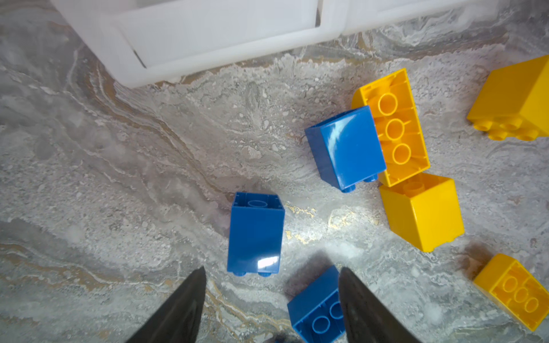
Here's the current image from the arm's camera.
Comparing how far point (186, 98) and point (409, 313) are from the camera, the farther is point (409, 313).
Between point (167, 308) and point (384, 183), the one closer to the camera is point (167, 308).
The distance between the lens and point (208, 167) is 13.6cm.
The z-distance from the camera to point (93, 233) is 13.4cm.
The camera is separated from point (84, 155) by 12.6cm.
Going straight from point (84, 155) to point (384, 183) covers 20.1cm.
